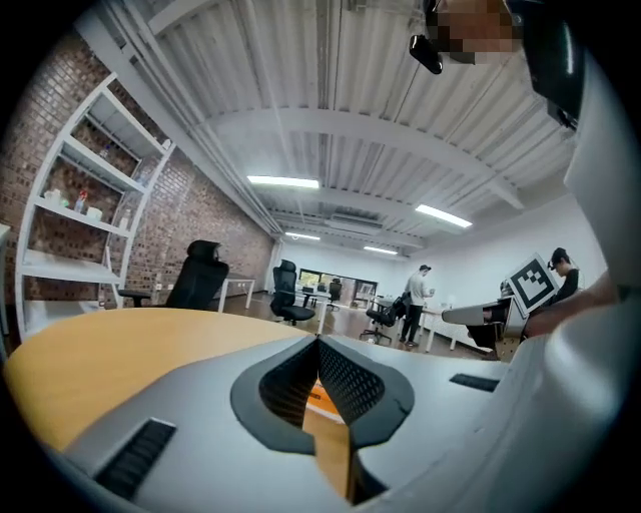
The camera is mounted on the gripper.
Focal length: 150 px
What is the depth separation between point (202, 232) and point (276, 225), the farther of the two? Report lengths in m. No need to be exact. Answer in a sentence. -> The depth offset of point (276, 225) relative to point (202, 232) is 2.5m.
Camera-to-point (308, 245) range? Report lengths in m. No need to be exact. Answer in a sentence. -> Point (308, 245) sits 5.6m from the camera.
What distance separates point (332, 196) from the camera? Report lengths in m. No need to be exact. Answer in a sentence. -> Point (332, 196) sits 3.0m from the camera.
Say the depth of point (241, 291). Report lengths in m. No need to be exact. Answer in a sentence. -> From the viewpoint of this photo, point (241, 291) is 4.1m away.
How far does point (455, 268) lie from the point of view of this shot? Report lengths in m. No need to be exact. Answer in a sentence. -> The depth of point (455, 268) is 2.9m.
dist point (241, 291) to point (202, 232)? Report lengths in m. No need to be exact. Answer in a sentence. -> The actual distance between point (241, 291) and point (202, 232) is close to 2.3m.
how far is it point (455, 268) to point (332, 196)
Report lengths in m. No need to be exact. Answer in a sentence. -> Measured in 3D, the distance from point (455, 268) to point (332, 196) is 3.4m.
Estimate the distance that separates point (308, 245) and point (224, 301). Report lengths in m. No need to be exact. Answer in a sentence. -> Point (224, 301) lies at a distance from point (308, 245) of about 3.4m.
